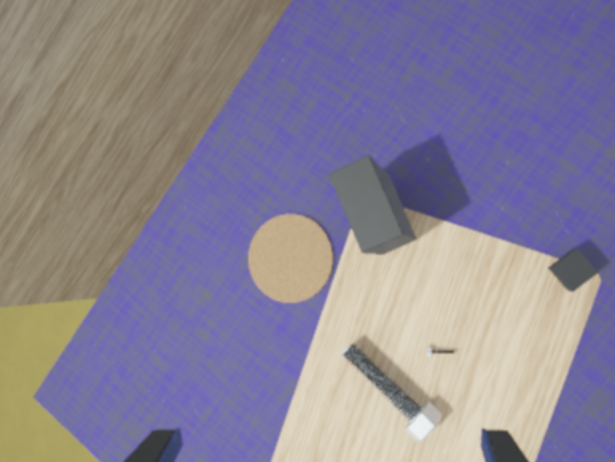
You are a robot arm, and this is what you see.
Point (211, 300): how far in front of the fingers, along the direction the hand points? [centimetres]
About 38.1 cm.

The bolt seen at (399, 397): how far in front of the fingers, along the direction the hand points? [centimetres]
About 29.0 cm.

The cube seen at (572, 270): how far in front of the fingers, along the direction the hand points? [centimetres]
About 30.0 cm.

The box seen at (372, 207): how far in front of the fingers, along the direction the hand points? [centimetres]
About 28.5 cm.

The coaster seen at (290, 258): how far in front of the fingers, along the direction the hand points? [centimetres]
About 37.7 cm.

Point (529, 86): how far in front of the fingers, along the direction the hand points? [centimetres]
About 39.6 cm.

